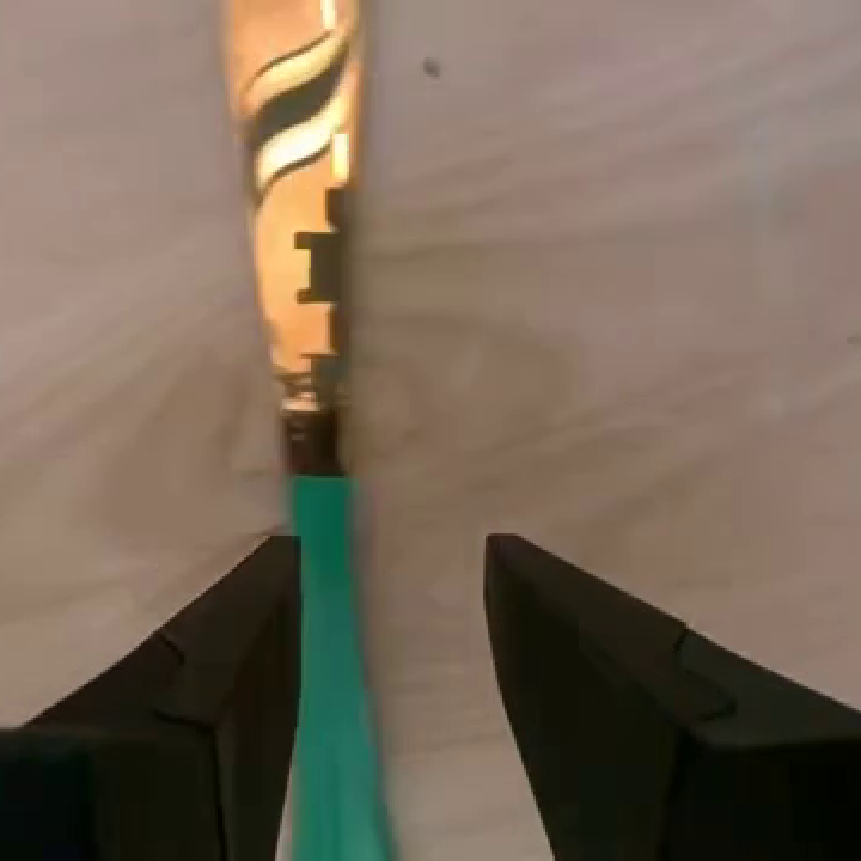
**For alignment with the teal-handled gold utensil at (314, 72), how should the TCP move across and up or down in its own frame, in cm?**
Shift 1.1 centimeters to the left and 6.6 centimeters up.

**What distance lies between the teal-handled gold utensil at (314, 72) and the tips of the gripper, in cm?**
7.0 centimeters, roughly.

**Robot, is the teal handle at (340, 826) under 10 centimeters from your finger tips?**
Yes.

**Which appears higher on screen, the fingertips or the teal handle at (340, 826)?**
In the picture, the fingertips appear higher than the teal handle at (340, 826).

